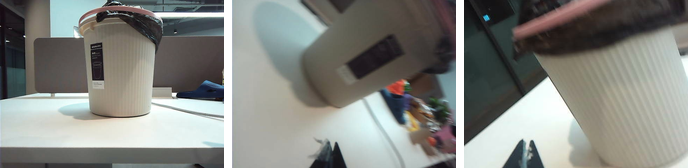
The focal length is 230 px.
To bring the tool in line with the trash can at <627, 98>, nudge it right.
Along where the gripper points, the separation between its tips and the trash can at <627, 98> is 158 mm.
